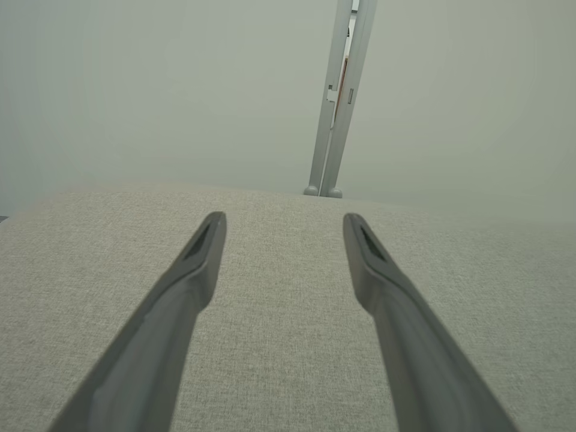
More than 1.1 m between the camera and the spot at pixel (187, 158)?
no
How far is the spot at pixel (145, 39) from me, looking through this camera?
61.8 cm
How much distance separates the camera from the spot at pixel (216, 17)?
60.7 cm
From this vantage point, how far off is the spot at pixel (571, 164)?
82.3 cm
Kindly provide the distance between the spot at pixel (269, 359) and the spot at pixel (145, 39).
70.7 cm
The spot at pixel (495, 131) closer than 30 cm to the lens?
no
